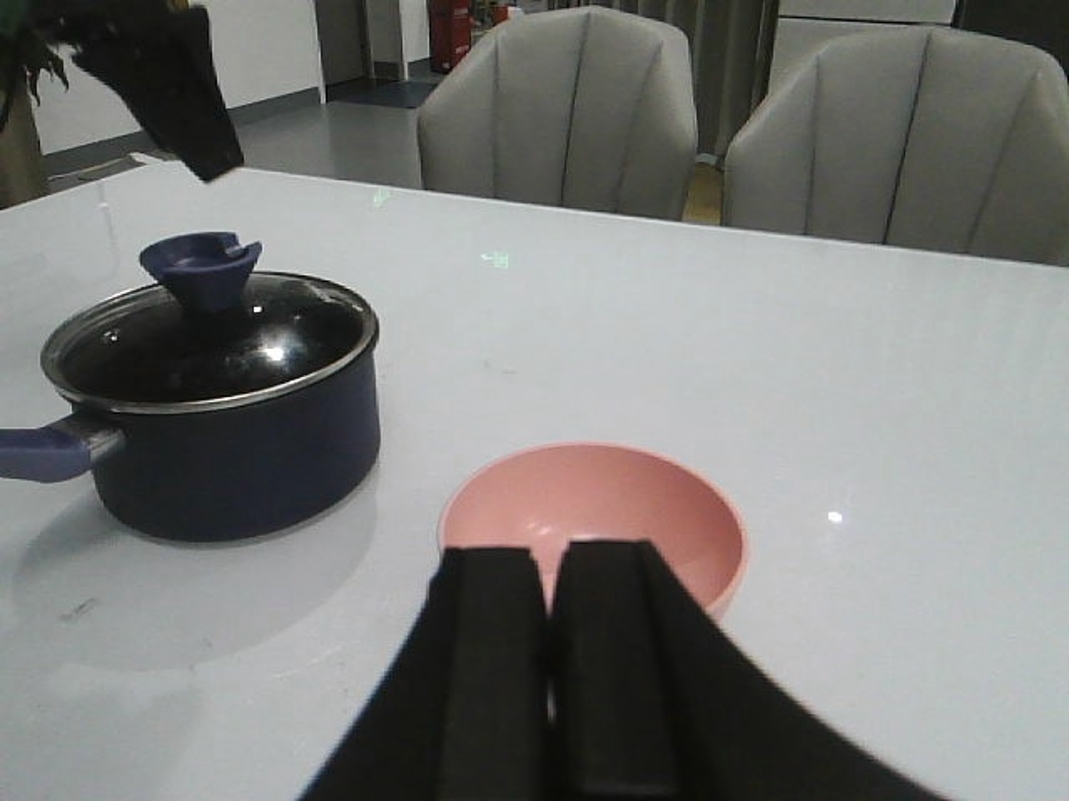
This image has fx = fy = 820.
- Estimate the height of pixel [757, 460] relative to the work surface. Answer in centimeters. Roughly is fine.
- 0 centimeters.
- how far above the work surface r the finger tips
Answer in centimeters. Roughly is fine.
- 20 centimeters.
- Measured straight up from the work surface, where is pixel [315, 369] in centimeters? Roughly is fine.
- 9 centimeters.
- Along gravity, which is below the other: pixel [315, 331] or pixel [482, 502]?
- Pixel [482, 502].
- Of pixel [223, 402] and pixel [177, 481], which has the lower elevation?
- Pixel [177, 481].
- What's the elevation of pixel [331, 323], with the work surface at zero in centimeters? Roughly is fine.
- 9 centimeters.
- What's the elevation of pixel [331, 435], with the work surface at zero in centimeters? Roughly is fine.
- 5 centimeters.
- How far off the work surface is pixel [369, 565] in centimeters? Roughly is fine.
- 0 centimeters.
